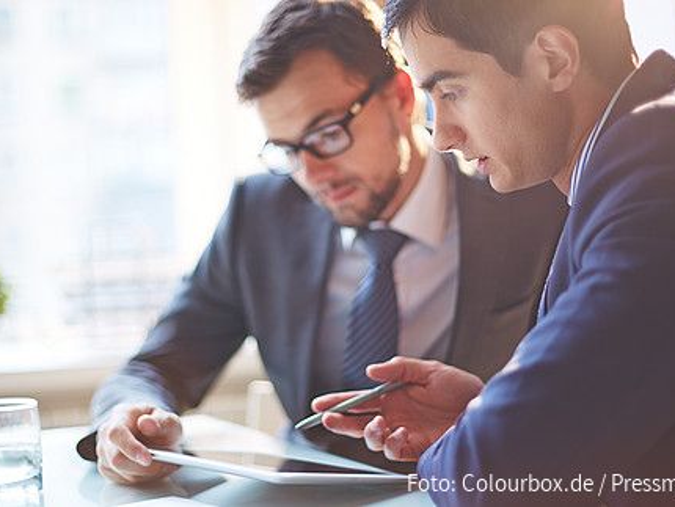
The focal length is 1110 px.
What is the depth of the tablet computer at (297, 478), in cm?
131.6
